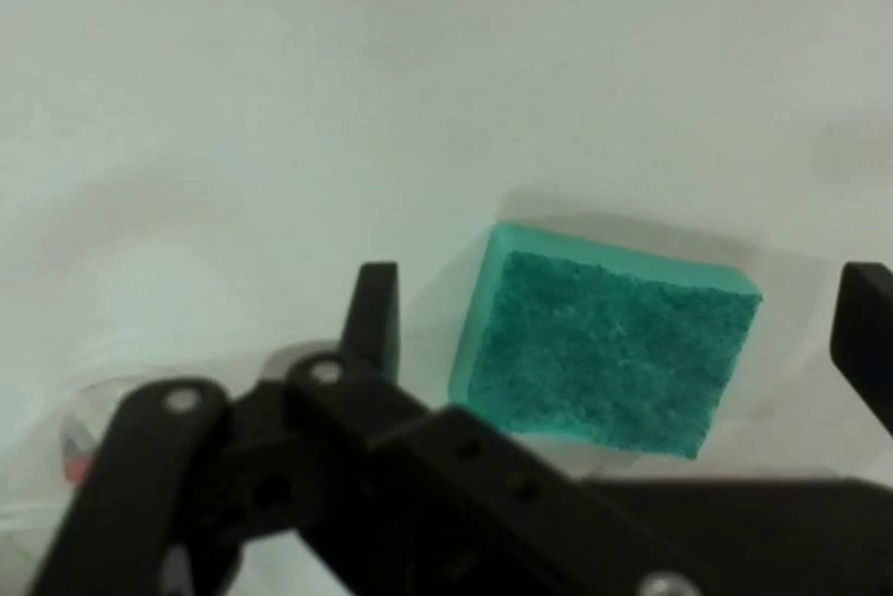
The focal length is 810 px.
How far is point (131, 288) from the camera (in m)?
0.22
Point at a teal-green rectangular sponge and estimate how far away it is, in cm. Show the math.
Pixel: (605, 329)
Opposite edges: (465, 319), (731, 372)
Apparent size = √((731 - 465)² + (372 - 319)²) = 271 px
Actual size ≈ 8.0 cm
Distance from the camera = focal length · actual size / apparent size = 810 · 8.0 / 271 = 23.9 cm
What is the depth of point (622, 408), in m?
0.24
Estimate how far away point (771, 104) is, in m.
0.23
